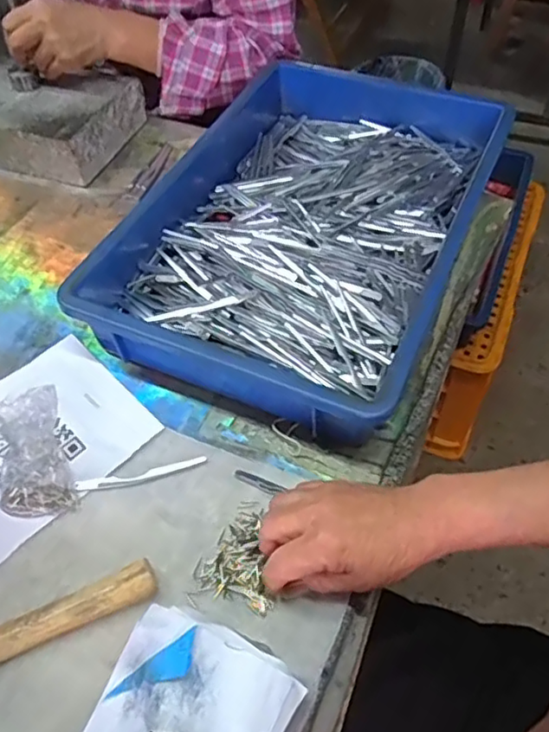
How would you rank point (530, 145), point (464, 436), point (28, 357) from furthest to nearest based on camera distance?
point (530, 145) → point (464, 436) → point (28, 357)

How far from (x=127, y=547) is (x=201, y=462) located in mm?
85

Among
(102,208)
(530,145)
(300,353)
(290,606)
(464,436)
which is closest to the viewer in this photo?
(290,606)

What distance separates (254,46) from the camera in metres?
0.738

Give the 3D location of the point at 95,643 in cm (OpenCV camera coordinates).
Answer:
(-11.8, 18.2, 40.2)

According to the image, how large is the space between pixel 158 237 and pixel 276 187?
0.148m

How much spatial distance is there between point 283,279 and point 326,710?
33.8 centimetres

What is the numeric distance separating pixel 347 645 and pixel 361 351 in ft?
0.714

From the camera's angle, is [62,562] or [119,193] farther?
[119,193]

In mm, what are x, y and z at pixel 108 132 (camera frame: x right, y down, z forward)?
(-192, -271, 703)

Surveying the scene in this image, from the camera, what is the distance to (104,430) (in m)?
0.498

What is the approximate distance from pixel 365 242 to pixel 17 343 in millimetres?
339

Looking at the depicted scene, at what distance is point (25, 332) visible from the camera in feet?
1.850

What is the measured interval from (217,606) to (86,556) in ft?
0.333

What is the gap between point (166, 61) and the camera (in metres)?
0.716

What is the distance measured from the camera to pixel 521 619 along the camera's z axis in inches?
36.07

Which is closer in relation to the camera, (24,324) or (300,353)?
(300,353)

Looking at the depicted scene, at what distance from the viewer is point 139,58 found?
2.323ft

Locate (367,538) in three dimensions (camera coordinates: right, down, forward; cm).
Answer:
(5.6, 10.4, 36.8)

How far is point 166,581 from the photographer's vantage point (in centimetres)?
42.5

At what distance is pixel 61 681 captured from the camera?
0.392 meters

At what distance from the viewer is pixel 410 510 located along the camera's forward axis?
0.381 metres

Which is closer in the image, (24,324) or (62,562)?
(62,562)
